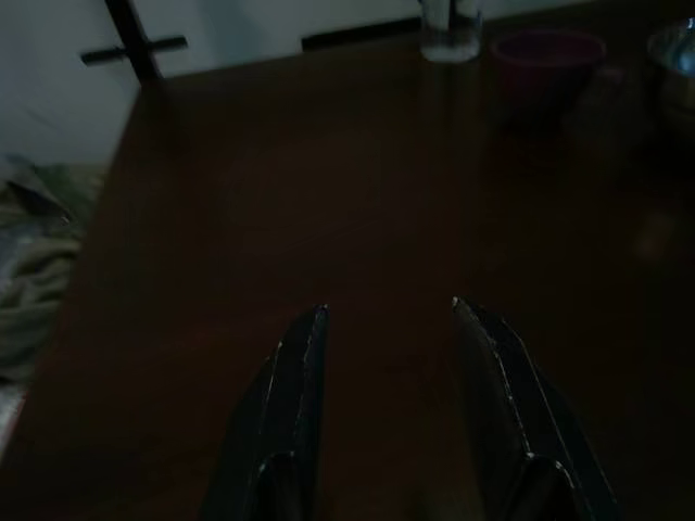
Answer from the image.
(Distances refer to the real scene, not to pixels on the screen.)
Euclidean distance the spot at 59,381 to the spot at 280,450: 24.9 centimeters
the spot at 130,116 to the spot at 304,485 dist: 58.9 centimeters
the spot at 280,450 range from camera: 6.8 centimeters
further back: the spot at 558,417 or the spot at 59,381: The spot at 59,381
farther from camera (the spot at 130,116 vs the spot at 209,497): The spot at 130,116
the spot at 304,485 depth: 7.0 centimeters
